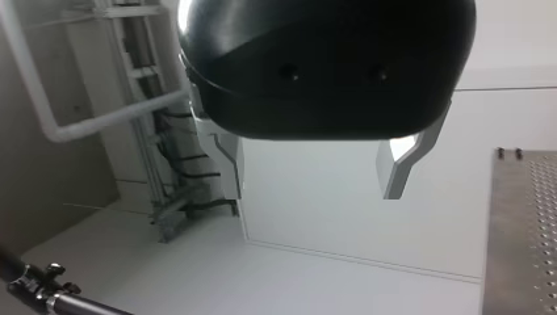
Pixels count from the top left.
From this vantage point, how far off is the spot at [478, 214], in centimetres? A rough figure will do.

134

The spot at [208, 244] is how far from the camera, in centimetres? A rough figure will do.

189

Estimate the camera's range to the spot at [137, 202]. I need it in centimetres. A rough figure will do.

250

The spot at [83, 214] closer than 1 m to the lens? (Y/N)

N

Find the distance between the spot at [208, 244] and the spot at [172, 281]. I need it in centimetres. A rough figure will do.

27

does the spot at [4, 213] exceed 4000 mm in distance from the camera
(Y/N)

N

